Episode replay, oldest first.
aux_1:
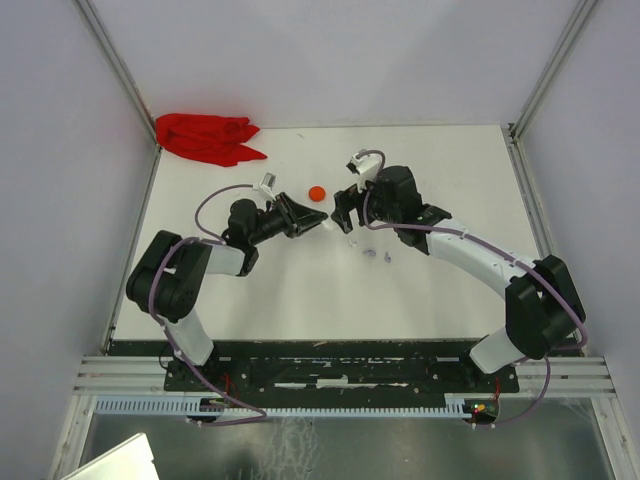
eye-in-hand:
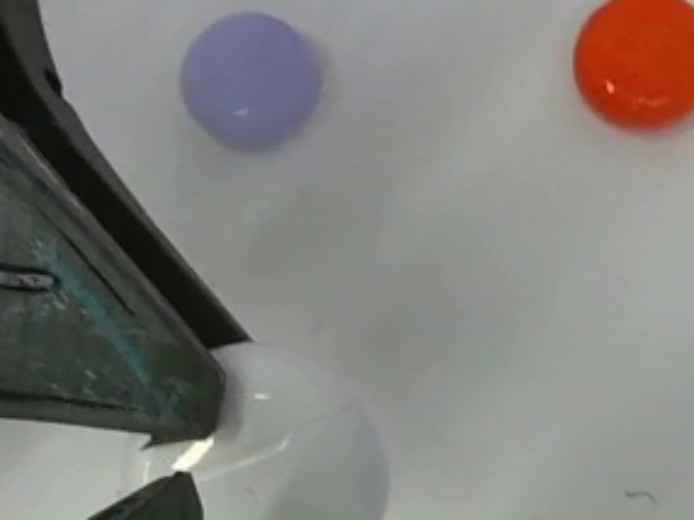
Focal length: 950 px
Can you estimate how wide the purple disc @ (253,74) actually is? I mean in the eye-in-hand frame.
2.0 inches
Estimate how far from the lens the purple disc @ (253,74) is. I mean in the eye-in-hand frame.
13.3 inches
